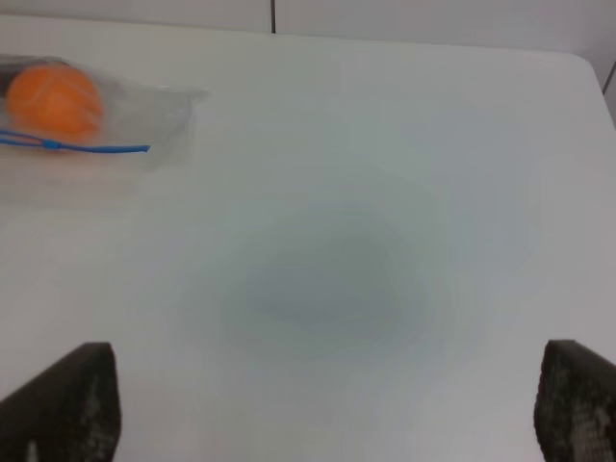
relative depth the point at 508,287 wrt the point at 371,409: 6.6 centimeters
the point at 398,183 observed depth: 49.9 centimeters
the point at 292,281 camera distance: 42.6 centimeters
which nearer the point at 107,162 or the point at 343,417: the point at 343,417
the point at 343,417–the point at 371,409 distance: 1.8 centimeters
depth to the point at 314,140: 53.5 centimeters
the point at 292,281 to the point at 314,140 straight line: 16.5 centimeters
